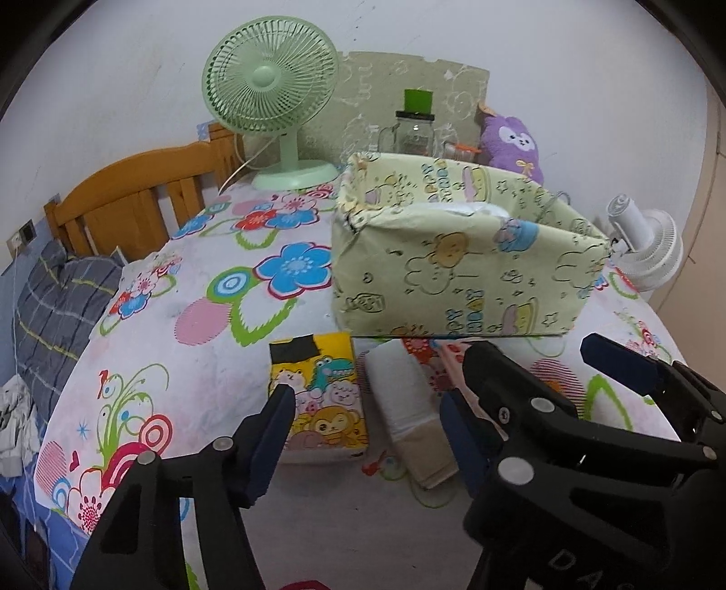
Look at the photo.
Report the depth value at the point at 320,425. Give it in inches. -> Approximately 5.1 inches.
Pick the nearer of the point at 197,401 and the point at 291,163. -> The point at 197,401.
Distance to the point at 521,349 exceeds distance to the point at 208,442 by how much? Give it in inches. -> Approximately 2.3 inches.
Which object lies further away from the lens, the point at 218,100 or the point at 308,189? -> The point at 308,189.
